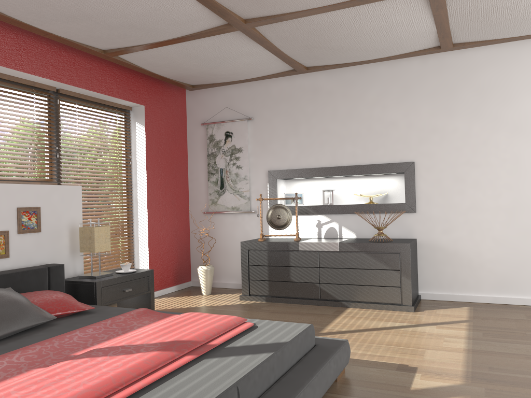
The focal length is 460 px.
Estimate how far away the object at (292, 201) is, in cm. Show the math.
Edges: (285, 200), (303, 200)
Real size ≈ 20.3 cm
Size in the image = 303 − 285 = 18 px
Depth = focal length × real size / size in the image = 460 × 20.3 / 18 = 518.8 cm
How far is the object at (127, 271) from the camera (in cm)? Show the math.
Edges: (115, 271), (136, 270)
Real size ≈ 18.7 cm
Size in the image = √((136 − 115)² + (271 − 270)²) = 21 px
Depth = focal length × real size / size in the image = 460 × 18.7 / 21 = 409.6 cm
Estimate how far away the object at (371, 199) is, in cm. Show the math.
Edges: (354, 195), (387, 193)
Real size ≈ 35.9 cm
Size in the image = √((387 − 354)² + (195 − 193)²) = 33 px
Depth = focal length × real size / size in the image = 460 × 35.9 / 33 = 500.4 cm
